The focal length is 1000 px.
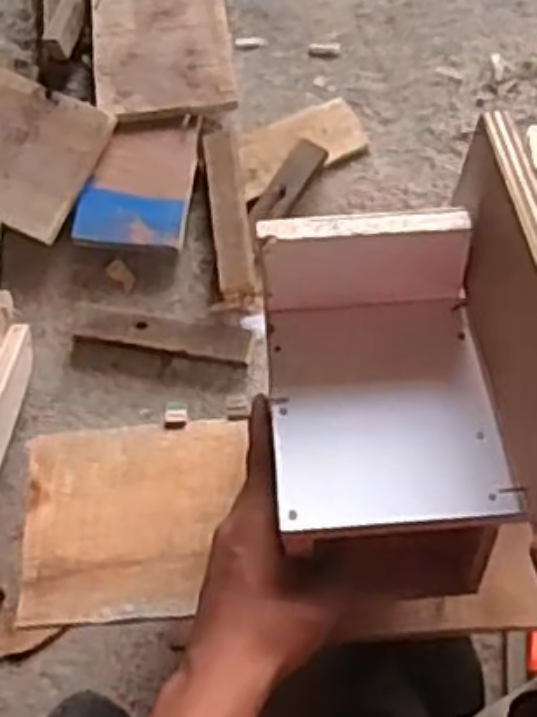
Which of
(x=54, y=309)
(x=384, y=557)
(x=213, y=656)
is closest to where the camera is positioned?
(x=213, y=656)

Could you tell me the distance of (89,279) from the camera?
0.967 metres

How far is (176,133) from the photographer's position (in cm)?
99.5

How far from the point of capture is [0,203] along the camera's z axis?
955 millimetres

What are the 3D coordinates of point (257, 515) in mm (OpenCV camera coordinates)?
(-6, 85, 585)

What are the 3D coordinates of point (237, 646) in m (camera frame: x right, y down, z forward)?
(-0.015, 0.143, 0.540)

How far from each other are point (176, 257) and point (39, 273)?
5.23 inches

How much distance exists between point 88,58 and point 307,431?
0.626 meters

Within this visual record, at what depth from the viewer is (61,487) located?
2.322ft

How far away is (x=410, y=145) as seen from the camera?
1029 mm

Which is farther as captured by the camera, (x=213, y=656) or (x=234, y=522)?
(x=234, y=522)

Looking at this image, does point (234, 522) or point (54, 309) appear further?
point (54, 309)

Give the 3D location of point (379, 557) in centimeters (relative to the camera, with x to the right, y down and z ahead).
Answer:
(6.3, 11.0, 59.5)

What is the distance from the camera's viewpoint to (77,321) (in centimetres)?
96.0

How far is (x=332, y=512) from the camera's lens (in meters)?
0.553

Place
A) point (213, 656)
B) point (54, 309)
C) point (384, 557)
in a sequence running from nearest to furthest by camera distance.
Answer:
point (213, 656)
point (384, 557)
point (54, 309)

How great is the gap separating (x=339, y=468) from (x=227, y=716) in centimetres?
13.3

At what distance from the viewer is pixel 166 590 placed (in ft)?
2.186

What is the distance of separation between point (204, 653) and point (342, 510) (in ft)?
0.326

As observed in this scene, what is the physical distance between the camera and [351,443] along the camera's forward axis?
572 mm

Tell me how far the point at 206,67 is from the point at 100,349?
1.017 ft

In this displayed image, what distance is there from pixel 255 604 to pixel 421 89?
0.678 m

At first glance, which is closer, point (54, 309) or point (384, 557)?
point (384, 557)
